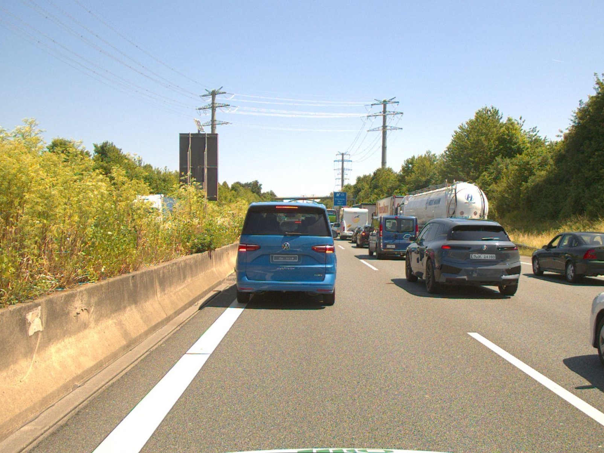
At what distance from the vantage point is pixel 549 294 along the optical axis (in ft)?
45.6

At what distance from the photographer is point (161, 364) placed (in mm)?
6658

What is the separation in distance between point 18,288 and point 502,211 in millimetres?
61991

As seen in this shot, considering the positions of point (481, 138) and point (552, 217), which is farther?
point (481, 138)

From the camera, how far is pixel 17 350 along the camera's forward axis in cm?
507

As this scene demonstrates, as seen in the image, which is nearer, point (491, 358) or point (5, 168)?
point (5, 168)

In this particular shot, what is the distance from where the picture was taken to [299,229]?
36.1 feet

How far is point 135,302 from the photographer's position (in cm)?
840

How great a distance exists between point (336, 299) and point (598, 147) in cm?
3755

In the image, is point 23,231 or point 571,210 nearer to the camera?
point 23,231

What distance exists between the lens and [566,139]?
150ft

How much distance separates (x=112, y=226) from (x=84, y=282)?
105cm

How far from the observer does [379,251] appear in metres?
27.8

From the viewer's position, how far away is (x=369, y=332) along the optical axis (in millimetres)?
8690

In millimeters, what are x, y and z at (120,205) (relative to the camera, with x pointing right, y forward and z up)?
(-2761, 9314, 303)

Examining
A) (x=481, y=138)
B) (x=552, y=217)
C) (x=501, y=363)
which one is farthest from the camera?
(x=481, y=138)

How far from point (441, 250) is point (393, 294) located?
1.41 meters

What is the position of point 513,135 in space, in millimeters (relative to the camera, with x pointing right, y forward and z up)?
(25224, 72109, 10339)

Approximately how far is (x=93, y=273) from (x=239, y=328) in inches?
97.5

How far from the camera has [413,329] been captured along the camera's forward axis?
912cm

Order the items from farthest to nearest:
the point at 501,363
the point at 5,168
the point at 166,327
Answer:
the point at 166,327 > the point at 501,363 > the point at 5,168

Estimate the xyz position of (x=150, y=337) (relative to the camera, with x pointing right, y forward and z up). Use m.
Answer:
(-2.09, 8.44, -1.45)

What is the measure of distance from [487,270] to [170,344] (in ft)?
25.1
